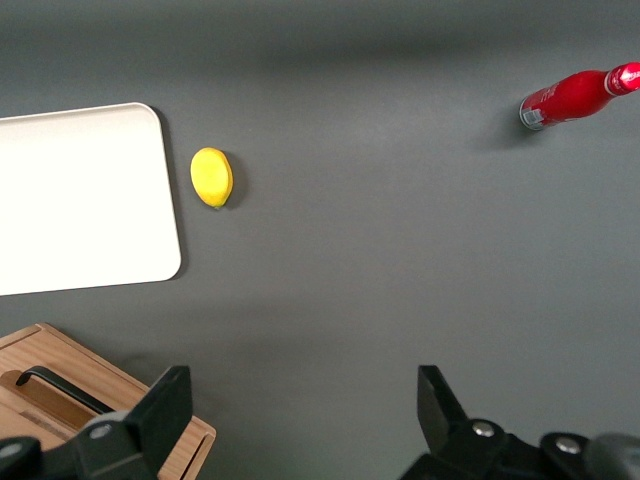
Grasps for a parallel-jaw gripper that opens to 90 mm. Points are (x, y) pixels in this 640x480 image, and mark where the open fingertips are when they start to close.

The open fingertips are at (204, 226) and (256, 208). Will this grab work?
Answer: No

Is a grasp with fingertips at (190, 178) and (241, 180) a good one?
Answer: Yes

